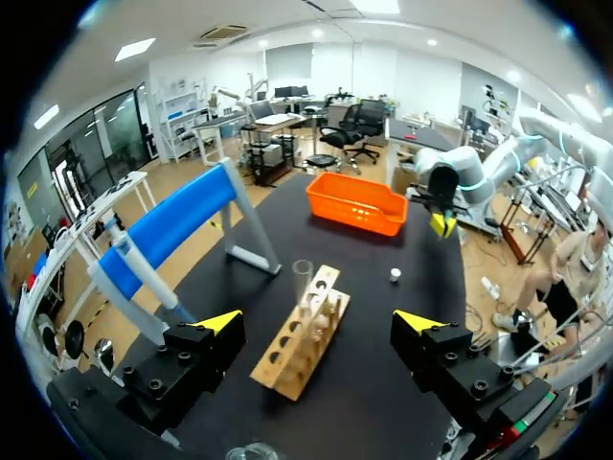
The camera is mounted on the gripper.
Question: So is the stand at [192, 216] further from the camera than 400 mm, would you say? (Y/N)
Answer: N.

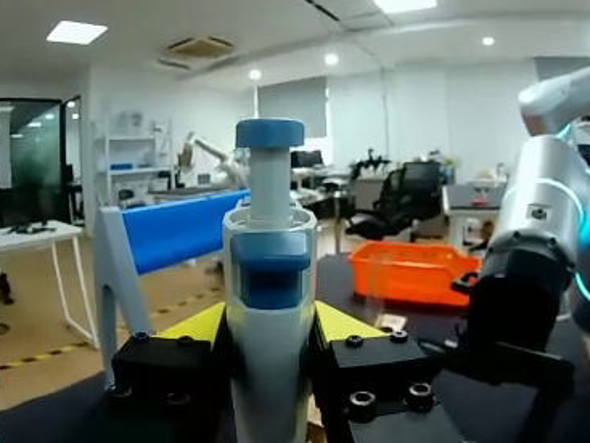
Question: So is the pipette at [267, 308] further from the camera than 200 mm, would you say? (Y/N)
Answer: N.

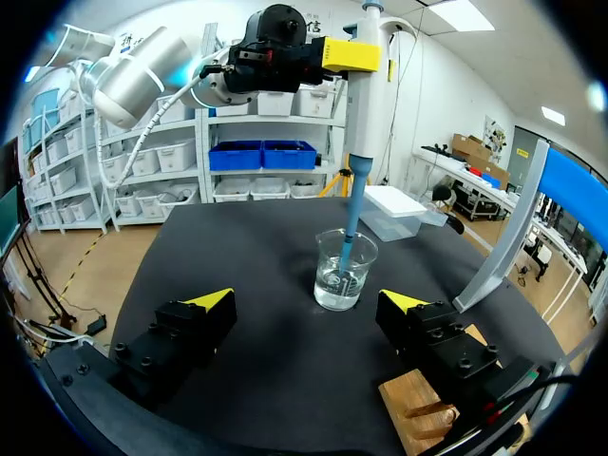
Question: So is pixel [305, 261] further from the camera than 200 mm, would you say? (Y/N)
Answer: Y.

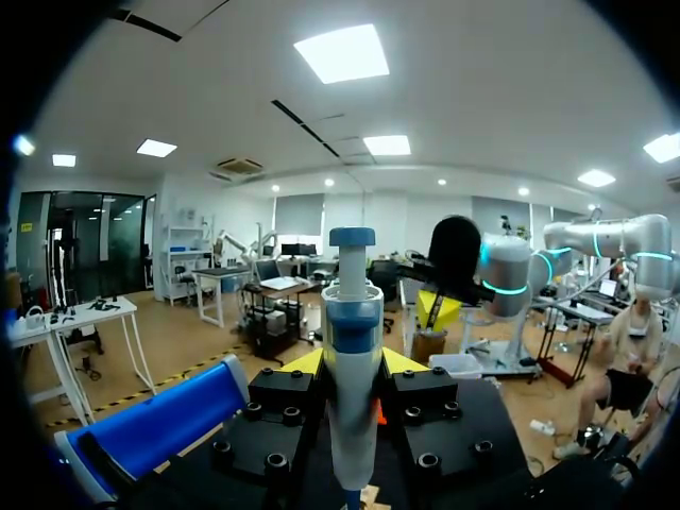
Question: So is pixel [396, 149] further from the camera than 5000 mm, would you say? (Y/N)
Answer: N.

